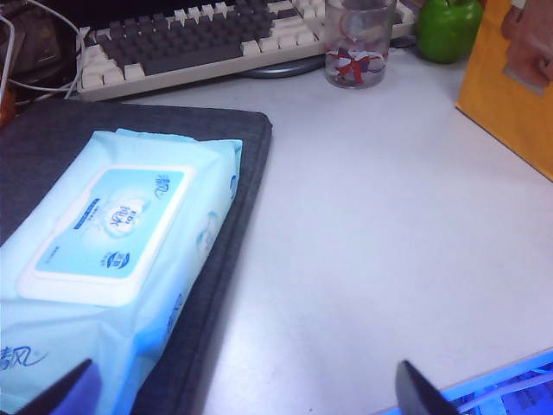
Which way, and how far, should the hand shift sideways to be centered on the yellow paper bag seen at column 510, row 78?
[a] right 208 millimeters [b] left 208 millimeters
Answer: a
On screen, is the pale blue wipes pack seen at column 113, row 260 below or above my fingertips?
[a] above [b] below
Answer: a
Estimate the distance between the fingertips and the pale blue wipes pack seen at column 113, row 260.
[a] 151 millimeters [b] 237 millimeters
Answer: a
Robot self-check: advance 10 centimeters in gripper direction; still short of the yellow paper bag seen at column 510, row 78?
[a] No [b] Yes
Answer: b
